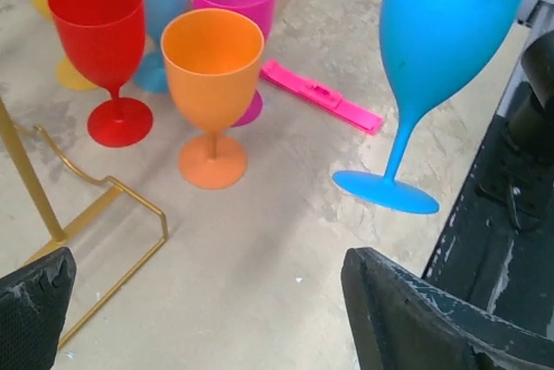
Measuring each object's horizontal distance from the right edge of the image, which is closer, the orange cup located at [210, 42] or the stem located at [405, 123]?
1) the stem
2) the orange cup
1) the stem

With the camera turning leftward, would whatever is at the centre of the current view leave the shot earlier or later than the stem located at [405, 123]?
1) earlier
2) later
2) later

